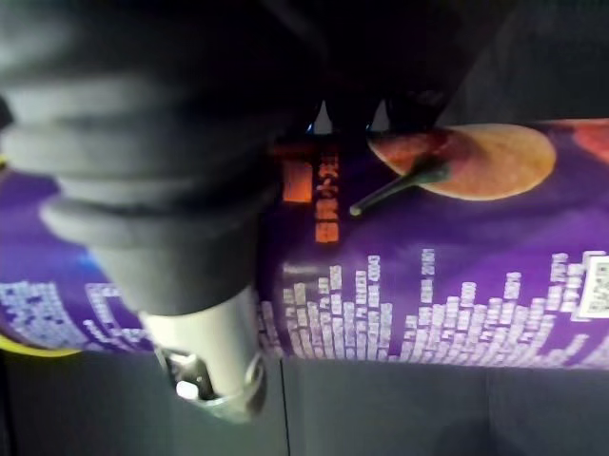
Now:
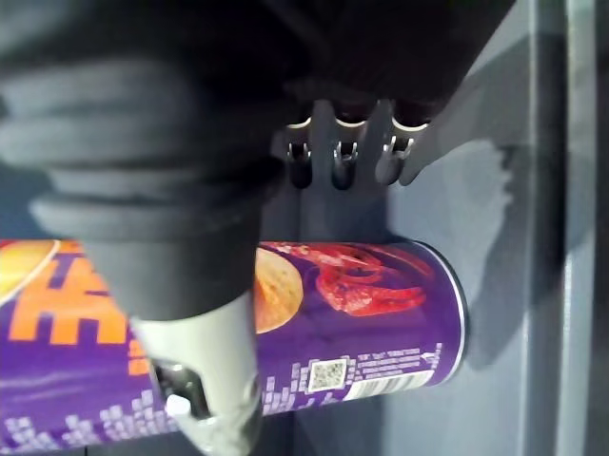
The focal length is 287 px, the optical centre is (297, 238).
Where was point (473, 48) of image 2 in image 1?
on the gripper
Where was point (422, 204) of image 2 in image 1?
out of view
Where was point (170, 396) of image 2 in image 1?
on the gripper
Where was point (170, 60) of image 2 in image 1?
on the gripper
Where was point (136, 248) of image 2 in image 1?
on the gripper
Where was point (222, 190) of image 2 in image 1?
on the gripper
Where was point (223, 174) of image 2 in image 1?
on the gripper
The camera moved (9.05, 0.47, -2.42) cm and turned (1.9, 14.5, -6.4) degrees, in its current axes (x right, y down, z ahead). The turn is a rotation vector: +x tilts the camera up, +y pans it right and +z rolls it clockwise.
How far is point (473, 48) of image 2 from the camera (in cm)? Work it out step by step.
Match in image 1: it moves with the camera, so can't triangulate
Estimated depth ≈ 6.3 cm
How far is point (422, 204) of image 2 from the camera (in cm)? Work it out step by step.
Match in image 1: out of view, so can't triangulate
Estimated depth ≈ 16.9 cm
